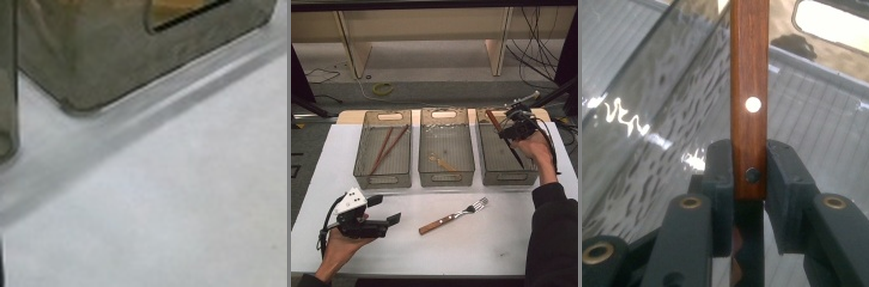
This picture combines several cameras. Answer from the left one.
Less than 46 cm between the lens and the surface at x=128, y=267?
yes
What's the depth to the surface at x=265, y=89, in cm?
It's roughly 27.5 cm from the lens.
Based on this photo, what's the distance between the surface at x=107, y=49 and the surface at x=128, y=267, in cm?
roughly 8.9 cm
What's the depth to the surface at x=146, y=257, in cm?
Close to 19.2 cm.
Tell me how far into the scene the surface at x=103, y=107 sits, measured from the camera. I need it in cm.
24.8 cm, roughly.
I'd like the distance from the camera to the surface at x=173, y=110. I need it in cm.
I'd say 25.4 cm.
